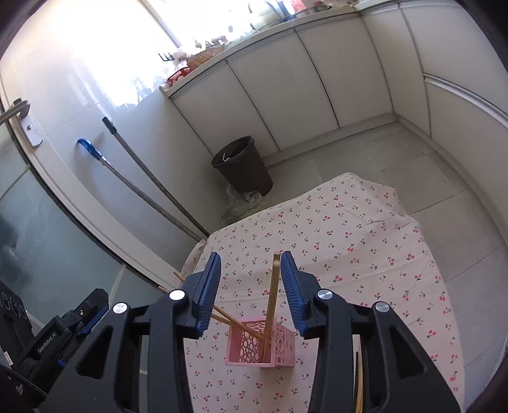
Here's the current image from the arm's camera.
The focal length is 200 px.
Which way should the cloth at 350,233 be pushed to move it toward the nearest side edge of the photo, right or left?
Right
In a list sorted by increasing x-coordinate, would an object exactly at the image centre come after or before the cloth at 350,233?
Before
